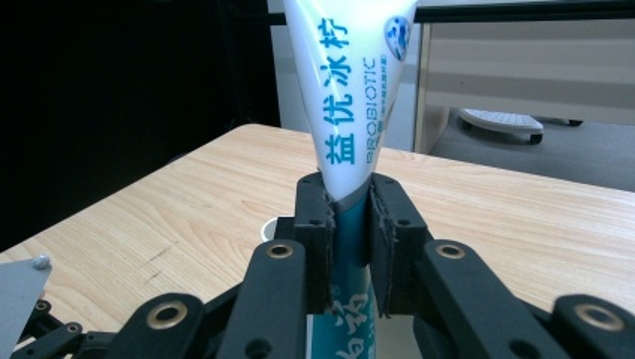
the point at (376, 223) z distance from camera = 86 mm.
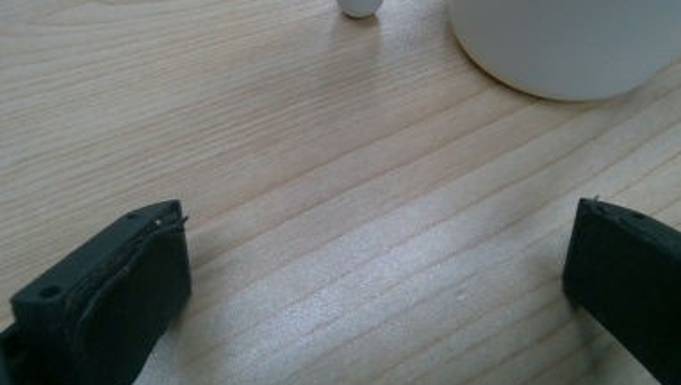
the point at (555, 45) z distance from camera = 107 mm.
